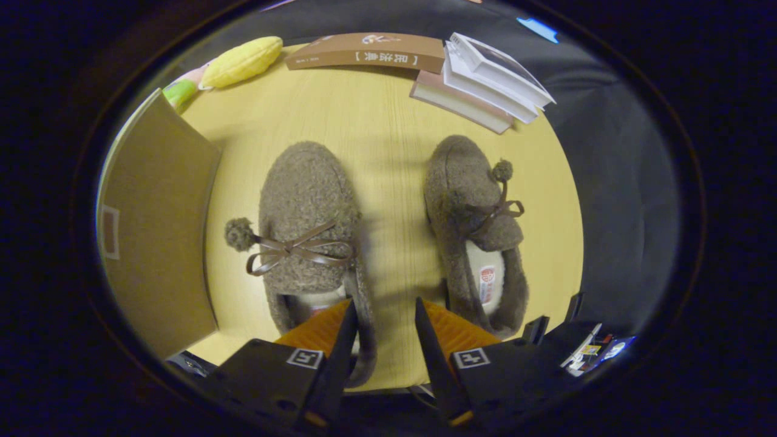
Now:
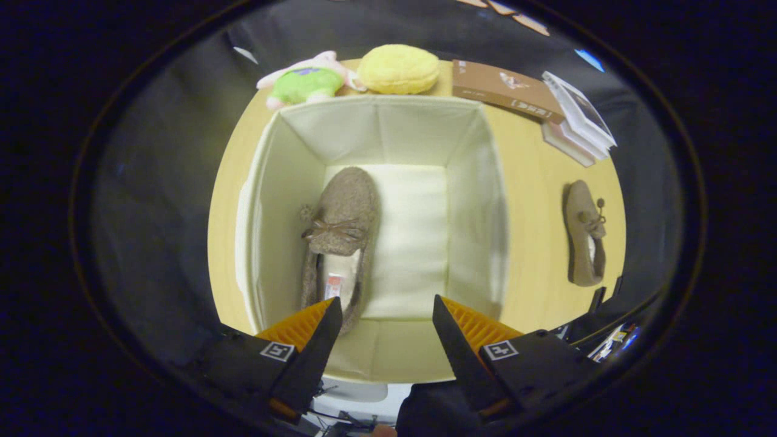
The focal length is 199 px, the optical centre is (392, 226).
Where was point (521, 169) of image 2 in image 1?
[334, 135]
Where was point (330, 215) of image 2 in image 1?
moved
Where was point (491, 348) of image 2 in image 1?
on the gripper
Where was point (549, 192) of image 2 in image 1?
[392, 165]
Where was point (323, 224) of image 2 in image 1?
moved
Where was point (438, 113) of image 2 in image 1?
moved
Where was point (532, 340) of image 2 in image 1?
on the gripper
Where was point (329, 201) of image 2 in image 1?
moved
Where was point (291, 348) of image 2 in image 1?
on the gripper
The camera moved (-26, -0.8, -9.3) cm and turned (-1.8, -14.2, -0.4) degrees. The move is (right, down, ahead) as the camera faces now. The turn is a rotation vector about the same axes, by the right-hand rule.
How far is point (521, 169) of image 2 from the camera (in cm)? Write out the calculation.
Match in image 1: (334, 135)
Lens distortion: too large to triangulate
Estimated depth ≈ 30.6 cm
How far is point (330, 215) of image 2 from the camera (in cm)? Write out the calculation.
Match in image 1: it moved, so can't triangulate
Estimated depth ≈ 21.6 cm
